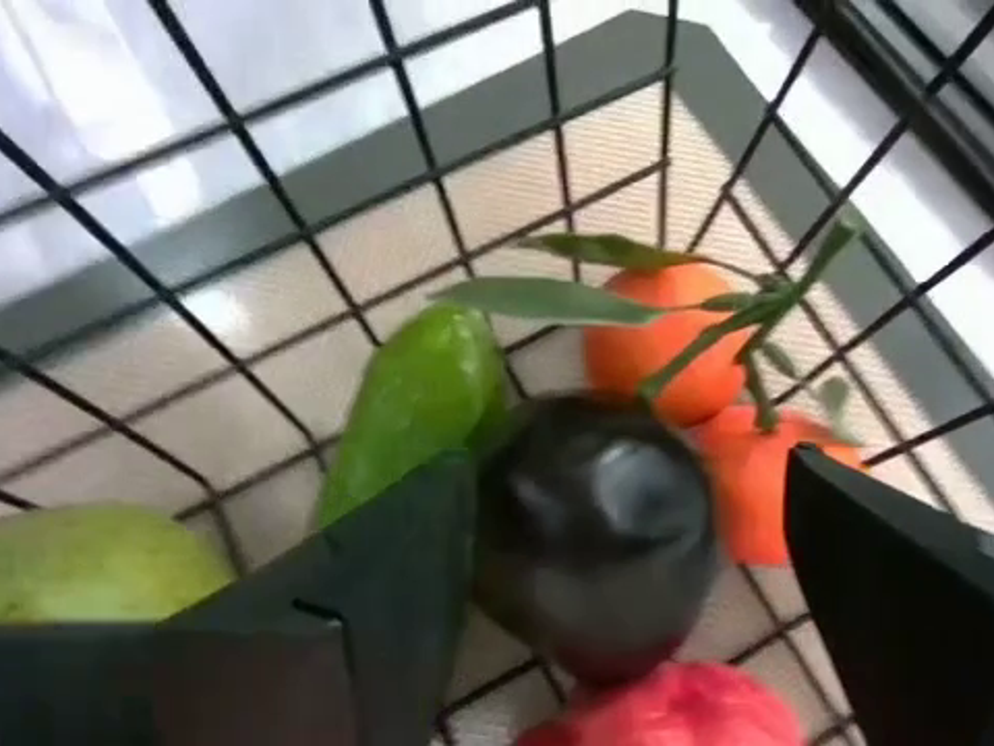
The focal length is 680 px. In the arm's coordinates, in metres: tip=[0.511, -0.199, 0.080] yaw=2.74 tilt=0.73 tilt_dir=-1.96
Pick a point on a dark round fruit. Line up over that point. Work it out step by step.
Dark round fruit: pixel (595, 527)
Where the gripper would land: (641, 492)
Error right in the image ≈ -0.008 m
Error up in the image ≈ -0.006 m
Image right, in the arm's axes = (cos(yaw), sin(yaw)) = (cos(2.74), sin(2.74)) = (-0.920, 0.391)
Image up, in the arm's axes = (-sin(yaw), cos(yaw)) = (-0.391, -0.920)
Move = error right × image right + error up × image up = -0.008 × (-0.920, 0.391) + (-0.006) × (-0.391, -0.920) = (0.010, 0.002) m
New position = tip + move = (0.511, -0.199) + (0.010, 0.002) = (0.521, -0.197) m
Distance to move = √(0.010² + 0.002²) = 0.010 m
Lined up before the move (within 0.02 m)? 0.010 < 0.02, so yes
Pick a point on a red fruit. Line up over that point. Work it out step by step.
Red fruit: pixel (634, 703)
Where the gripper would land: (641, 492)
Error right in the image ≈ -0.001 m
Error up in the image ≈ -0.034 m
Image right, in the arm's axes = (cos(yaw), sin(yaw)) = (cos(2.74), sin(2.74)) = (-0.920, 0.391)
Image up, in the arm's axes = (-sin(yaw), cos(yaw)) = (-0.391, -0.920)
Move = error right × image right + error up × image up = -0.001 × (-0.920, 0.391) + (-0.034) × (-0.391, -0.920) = (0.014, 0.031) m
New position = tip + move = (0.511, -0.199) + (0.014, 0.031) = (0.525, -0.168) m
Distance to move = √(0.014² + 0.031²) = 0.034 m
Lined up before the move (within 0.02 m)? 0.034 ≥ 0.02, so no
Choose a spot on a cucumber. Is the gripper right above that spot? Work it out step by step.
Cucumber: pixel (419, 405)
Where the gripper would land: (641, 492)
Error right in the image ≈ -0.047 m
Error up in the image ≈ 0.024 m
Image right, in the arm's axes = (cos(yaw), sin(yaw)) = (cos(2.74), sin(2.74)) = (-0.920, 0.391)
Image up, in the arm's axes = (-sin(yaw), cos(yaw)) = (-0.391, -0.920)
Move = error right × image right + error up × image up = -0.047 × (-0.920, 0.391) + 0.024 × (-0.391, -0.920) = (0.034, -0.040) m
New position = tip + move = (0.511, -0.199) + (0.034, -0.040) = (0.545, -0.239) m
Distance to move = √(0.034² + (-0.040)²) = 0.052 m
Lined up (within 0.02 m)? 0.052 ≥ 0.02, so no
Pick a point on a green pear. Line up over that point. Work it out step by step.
Green pear: pixel (65, 570)
Where the gripper would land: (641, 492)
Error right in the image ≈ -0.096 m
Error up in the image ≈ -0.014 m
Image right, in the arm's axes = (cos(yaw), sin(yaw)) = (cos(2.74), sin(2.74)) = (-0.920, 0.391)
Image up, in the arm's axes = (-sin(yaw), cos(yaw)) = (-0.391, -0.920)
Move = error right × image right + error up × image up = -0.096 × (-0.920, 0.391) + (-0.014) × (-0.391, -0.920) = (0.094, -0.025) m
New position = tip + move = (0.511, -0.199) + (0.094, -0.025) = (0.605, -0.224) m
Distance to move = √(0.094² + (-0.025)²) = 0.097 m
Lined up before the move (within 0.02 m)? 0.097 ≥ 0.02, so no
